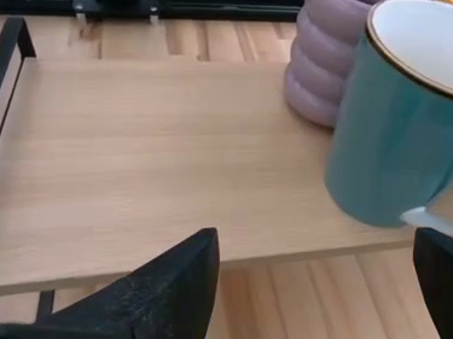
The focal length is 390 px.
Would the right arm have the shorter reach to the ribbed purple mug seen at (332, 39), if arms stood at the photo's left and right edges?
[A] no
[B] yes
B
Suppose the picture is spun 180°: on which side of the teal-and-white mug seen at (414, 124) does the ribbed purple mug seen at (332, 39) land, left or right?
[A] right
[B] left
A
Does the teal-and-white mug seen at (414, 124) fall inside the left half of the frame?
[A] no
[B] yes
A
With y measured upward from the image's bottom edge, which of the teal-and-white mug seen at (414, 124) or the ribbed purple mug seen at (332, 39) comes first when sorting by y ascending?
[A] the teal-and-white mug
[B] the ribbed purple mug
A
